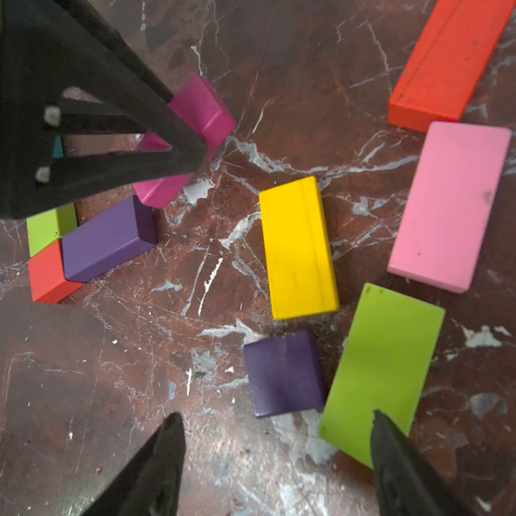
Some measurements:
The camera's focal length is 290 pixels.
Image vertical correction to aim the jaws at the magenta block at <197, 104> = up
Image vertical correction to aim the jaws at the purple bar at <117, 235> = up
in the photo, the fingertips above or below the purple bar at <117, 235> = below
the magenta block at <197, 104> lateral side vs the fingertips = left
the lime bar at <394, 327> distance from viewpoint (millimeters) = 112
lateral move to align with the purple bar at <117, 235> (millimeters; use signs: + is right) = -95
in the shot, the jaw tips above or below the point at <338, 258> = below
